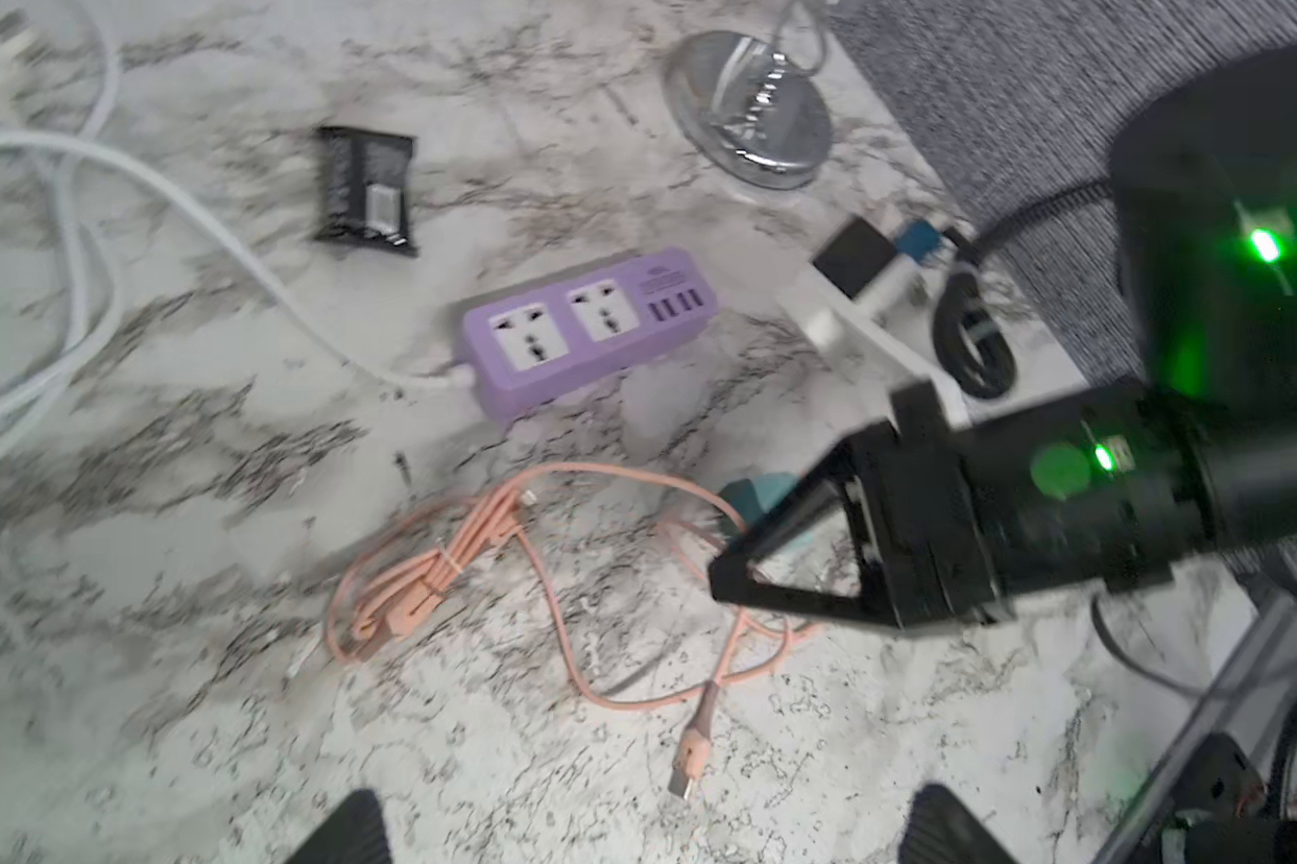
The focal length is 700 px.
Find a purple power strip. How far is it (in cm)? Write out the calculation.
Location: (567, 331)
Edges: (565, 275), (608, 372)
Size in pixels = √((608 - 565)² + (372 - 275)²) = 106 px
True size ≈ 5.6 cm
Depth = focal length · true size / size in pixels = 700 · 5.6 / 106 = 37.0 cm
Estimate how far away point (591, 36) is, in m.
0.538
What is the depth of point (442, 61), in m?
0.468
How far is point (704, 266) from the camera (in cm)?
48.1
